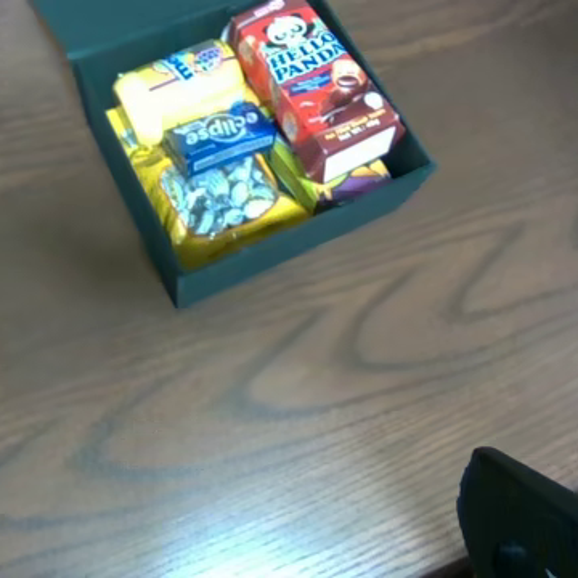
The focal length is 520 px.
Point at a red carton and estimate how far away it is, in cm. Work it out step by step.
Position in the image: (339, 122)
Edges: (273, 109), (352, 58)
Apparent size = sqrt((352 - 273)^2 + (109 - 58)^2) = 94 px
True size ≈ 6.3 cm
Depth = focal length * true size / apparent size = 520 * 6.3 / 94 = 34.9 cm
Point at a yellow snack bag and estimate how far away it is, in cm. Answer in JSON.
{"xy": [222, 207], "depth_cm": 39.0}
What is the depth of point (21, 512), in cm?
35.6
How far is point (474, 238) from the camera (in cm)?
43.6
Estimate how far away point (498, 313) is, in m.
0.419
